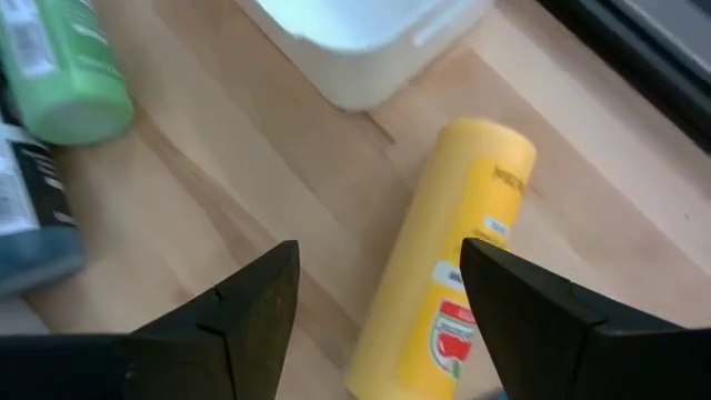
What forward advance puts the fingertips level with the white bin at <381, 50>, in m? No need to be exact. Use a full sentence.
Only counting the approach direction, the white bin at <381, 50> is forward of the fingertip plane by 0.08 m.
Up-down offset from the TCP line to the white bin at <381, 50>, per the wrist camera, in m? No need to be exact. Use a full sentence.
To line the gripper up with the white bin at <381, 50> in its own frame, it must move 0.06 m up.
where's the yellow tube from the tool tip, lateral vertical and depth
In m, please. No need to be exact. Use a full sentence.
Measured from the fingertips in the gripper frame, the yellow tube lies 0.01 m right, 0.07 m down and 0.04 m forward.
